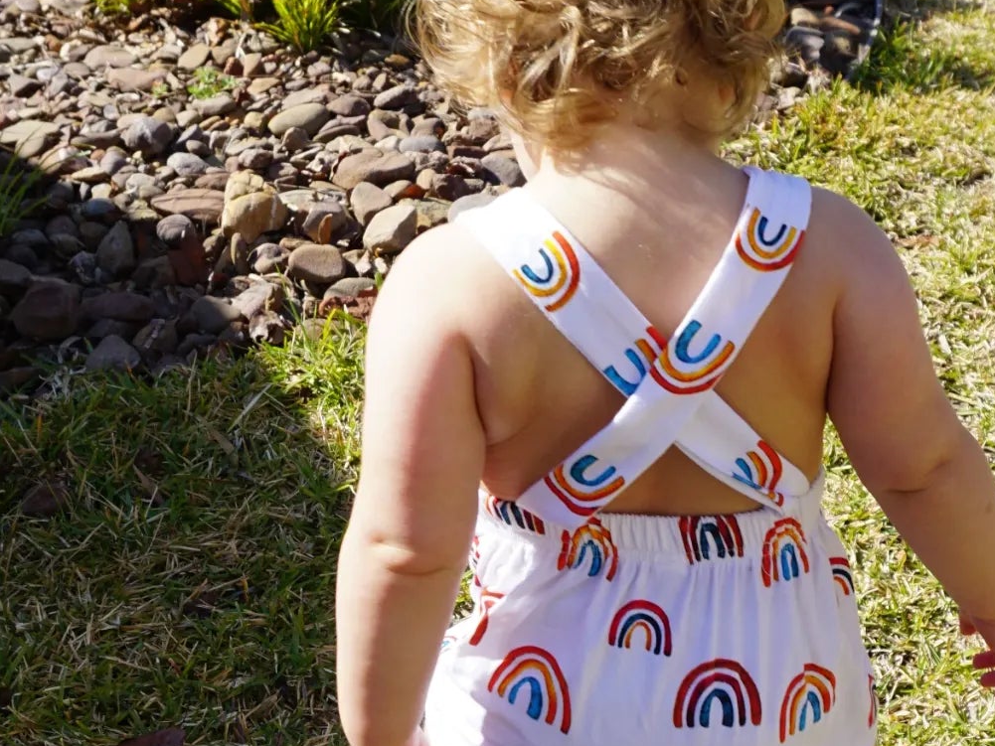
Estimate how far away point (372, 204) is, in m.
3.697
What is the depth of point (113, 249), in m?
3.510
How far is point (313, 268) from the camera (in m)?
3.516
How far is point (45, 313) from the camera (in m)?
3.297
